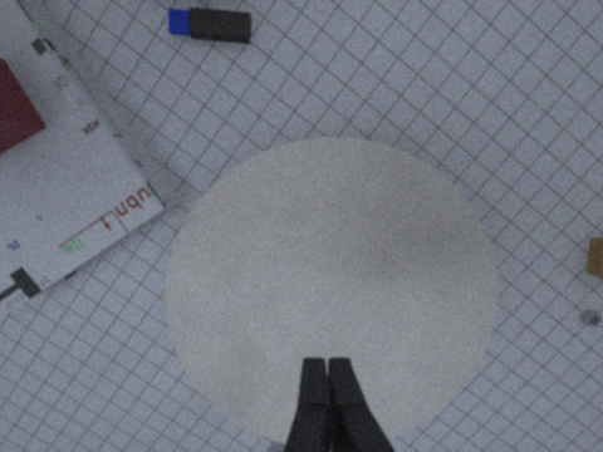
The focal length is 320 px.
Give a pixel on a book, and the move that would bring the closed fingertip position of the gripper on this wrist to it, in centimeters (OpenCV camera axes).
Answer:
(40,178), offset (-14.7, -8.2, 5.4)

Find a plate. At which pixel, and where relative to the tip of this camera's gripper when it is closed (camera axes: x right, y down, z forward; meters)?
[331, 283], offset (0.010, -0.020, 0.097)

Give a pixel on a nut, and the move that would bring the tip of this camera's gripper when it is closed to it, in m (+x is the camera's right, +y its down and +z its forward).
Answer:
(593,320), offset (0.185, 0.006, 0.108)

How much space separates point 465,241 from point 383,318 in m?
0.070

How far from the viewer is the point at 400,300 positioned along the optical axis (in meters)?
0.213

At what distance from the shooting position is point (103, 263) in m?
0.208

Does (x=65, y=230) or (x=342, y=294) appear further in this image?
(x=342, y=294)

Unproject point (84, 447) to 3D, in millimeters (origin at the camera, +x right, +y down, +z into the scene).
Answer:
(-162, 166, 234)

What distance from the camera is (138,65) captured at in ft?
0.611

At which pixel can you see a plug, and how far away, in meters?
(211, 24), 0.175 meters

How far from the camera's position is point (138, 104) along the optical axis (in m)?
0.190

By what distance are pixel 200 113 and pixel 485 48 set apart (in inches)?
6.70

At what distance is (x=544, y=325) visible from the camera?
0.730ft

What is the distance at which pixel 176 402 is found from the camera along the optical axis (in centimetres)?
22.8

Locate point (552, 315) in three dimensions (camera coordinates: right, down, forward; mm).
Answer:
(167, 61, 221)

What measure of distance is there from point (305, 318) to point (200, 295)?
70mm

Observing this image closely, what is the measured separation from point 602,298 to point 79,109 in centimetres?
33.5

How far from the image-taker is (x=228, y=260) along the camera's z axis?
0.659 ft

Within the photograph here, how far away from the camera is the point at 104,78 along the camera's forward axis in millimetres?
187

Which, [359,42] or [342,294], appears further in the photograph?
[342,294]
